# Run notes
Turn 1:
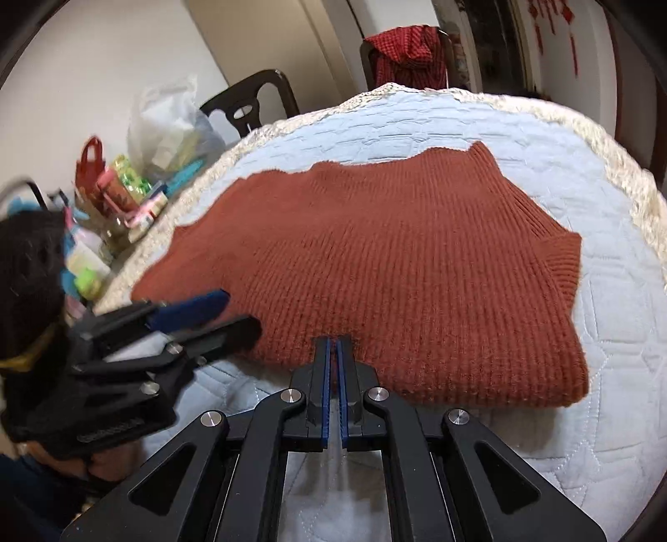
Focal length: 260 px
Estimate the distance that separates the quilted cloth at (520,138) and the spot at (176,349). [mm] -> ~358 millimeters
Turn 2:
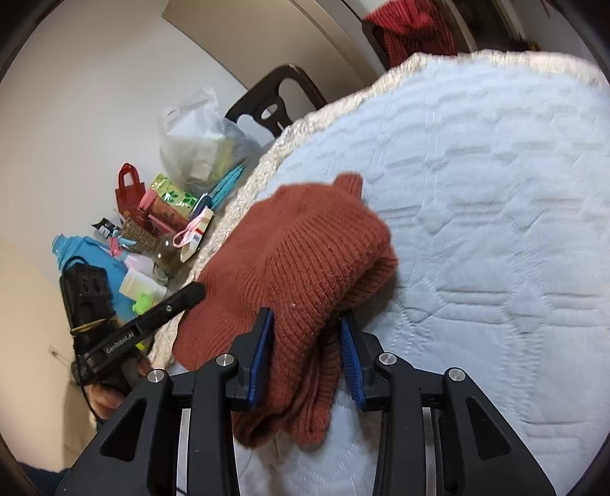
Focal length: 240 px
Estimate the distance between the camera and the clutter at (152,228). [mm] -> ~668 millimeters
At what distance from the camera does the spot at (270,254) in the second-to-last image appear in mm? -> ~169 millimeters
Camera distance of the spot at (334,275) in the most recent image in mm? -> ~113 millimeters
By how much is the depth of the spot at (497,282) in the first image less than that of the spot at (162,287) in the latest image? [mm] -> 393 millimeters
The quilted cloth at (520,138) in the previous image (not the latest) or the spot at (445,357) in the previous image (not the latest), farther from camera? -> the quilted cloth at (520,138) in the previous image (not the latest)
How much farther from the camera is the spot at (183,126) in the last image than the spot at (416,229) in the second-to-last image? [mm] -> 495 millimeters
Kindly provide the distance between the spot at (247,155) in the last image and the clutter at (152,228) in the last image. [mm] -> ~411 millimeters
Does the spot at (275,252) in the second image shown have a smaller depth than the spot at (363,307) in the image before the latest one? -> no
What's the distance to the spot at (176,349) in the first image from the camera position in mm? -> ~96 millimeters
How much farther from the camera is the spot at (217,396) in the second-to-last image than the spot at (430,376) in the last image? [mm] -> 67 millimeters
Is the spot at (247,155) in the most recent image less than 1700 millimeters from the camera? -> yes
